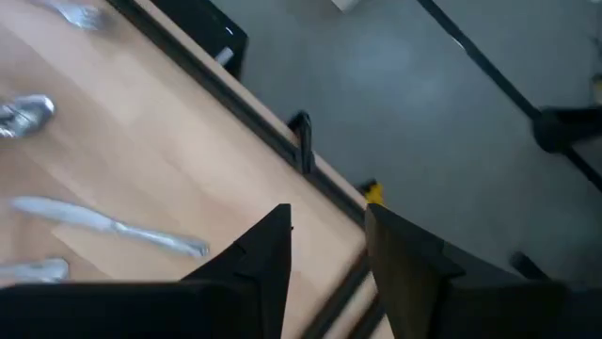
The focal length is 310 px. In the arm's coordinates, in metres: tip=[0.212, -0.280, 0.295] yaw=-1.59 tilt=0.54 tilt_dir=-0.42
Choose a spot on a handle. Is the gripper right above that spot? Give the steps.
Handle: at (191, 246)
Where the gripper would land: (254, 213)
Offset right in the picture ~ -0.077 m
Offset up in the picture ~ -0.040 m
Picture right, in the arm's axes = (cos(yaw), sin(yaw)) = (cos(-1.59), sin(-1.59)) = (-0.019, -1.000)
Picture up, in the arm's axes = (-sin(yaw), cos(yaw)) = (1.000, -0.019)
Move = offset right * picture right + offset up * picture up = -0.077 * (-0.019, -1.000) + (-0.040) * (1.000, -0.019) = (-0.039, 0.078) m
Target = tip + move = (0.212, -0.280) + (-0.039, 0.078) = (0.173, -0.202) m
Distance to move = sqrt((-0.039)**2 + 0.078**2) = 0.087 m
Lined up (within 0.02 m)? 0.087 >= 0.02, so no
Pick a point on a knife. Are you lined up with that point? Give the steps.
Knife: at (70, 213)
Where the gripper would land: (254, 213)
Offset right in the picture ~ -0.211 m
Offset up in the picture ~ 0.000 m
Picture right, in the arm's axes = (cos(yaw), sin(yaw)) = (cos(-1.59), sin(-1.59)) = (-0.019, -1.000)
Picture up, in the arm's axes = (-sin(yaw), cos(yaw)) = (1.000, -0.019)
Move = offset right * picture right + offset up * picture up = -0.211 * (-0.019, -1.000) + 0.000 * (1.000, -0.019) = (0.004, 0.211) m
Target = tip + move = (0.212, -0.280) + (0.004, 0.211) = (0.216, -0.069) m
Distance to move = sqrt(0.004**2 + 0.211**2) = 0.211 m
Lined up (within 0.02 m)? 0.211 >= 0.02, so no
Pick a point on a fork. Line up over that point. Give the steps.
Fork: at (85, 15)
Where the gripper would land: (254, 213)
Offset right in the picture ~ -0.211 m
Offset up in the picture ~ 0.235 m
Picture right, in the arm's axes = (cos(yaw), sin(yaw)) = (cos(-1.59), sin(-1.59)) = (-0.019, -1.000)
Picture up, in the arm's axes = (-sin(yaw), cos(yaw)) = (1.000, -0.019)
Move = offset right * picture right + offset up * picture up = -0.211 * (-0.019, -1.000) + 0.235 * (1.000, -0.019) = (0.239, 0.207) m
Target = tip + move = (0.212, -0.280) + (0.239, 0.207) = (0.451, -0.073) m
Distance to move = sqrt(0.239**2 + 0.207**2) = 0.316 m
Lined up before the move (within 0.02 m)? 0.316 >= 0.02, so no
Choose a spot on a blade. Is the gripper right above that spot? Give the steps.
Blade: at (47, 207)
Where the gripper would land: (254, 213)
Offset right in the picture ~ -0.234 m
Offset up in the picture ~ 0.006 m
Picture right, in the arm's axes = (cos(yaw), sin(yaw)) = (cos(-1.59), sin(-1.59)) = (-0.019, -1.000)
Picture up, in the arm's axes = (-sin(yaw), cos(yaw)) = (1.000, -0.019)
Move = offset right * picture right + offset up * picture up = -0.234 * (-0.019, -1.000) + 0.006 * (1.000, -0.019) = (0.010, 0.234) m
Target = tip + move = (0.212, -0.280) + (0.010, 0.234) = (0.222, -0.046) m
Distance to move = sqrt(0.010**2 + 0.234**2) = 0.234 m
Lined up (within 0.02 m)? 0.234 >= 0.02, so no
